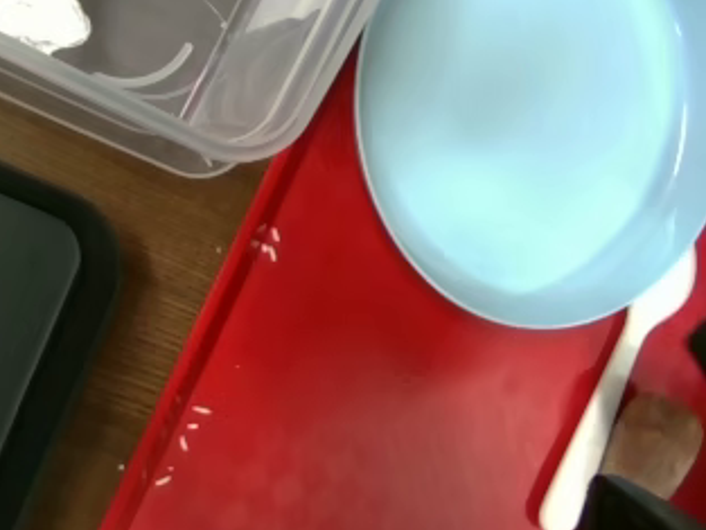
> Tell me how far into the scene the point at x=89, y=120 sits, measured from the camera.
10 inches
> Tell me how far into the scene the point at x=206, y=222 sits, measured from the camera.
11 inches
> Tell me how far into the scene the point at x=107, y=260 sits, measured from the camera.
10 inches
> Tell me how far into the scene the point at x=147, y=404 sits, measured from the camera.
11 inches
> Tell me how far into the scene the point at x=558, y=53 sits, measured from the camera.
13 inches
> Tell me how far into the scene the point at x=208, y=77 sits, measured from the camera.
10 inches
